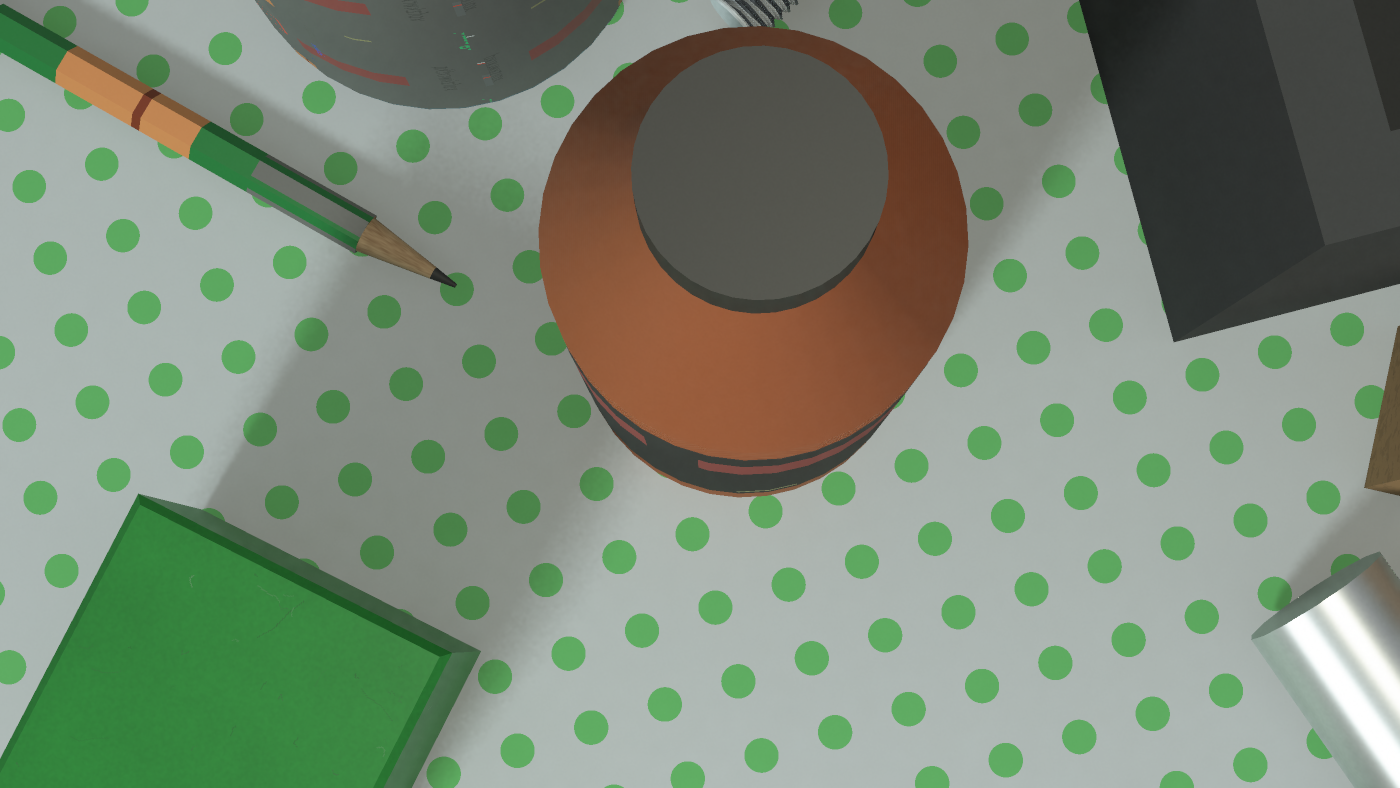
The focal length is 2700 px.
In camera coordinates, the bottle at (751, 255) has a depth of 313 millimetres.
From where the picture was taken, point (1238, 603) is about 478 millimetres away.
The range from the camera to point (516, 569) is 479 millimetres.
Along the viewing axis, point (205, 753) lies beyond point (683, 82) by 106 millimetres.
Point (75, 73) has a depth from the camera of 480 millimetres.
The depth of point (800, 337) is 339 millimetres.
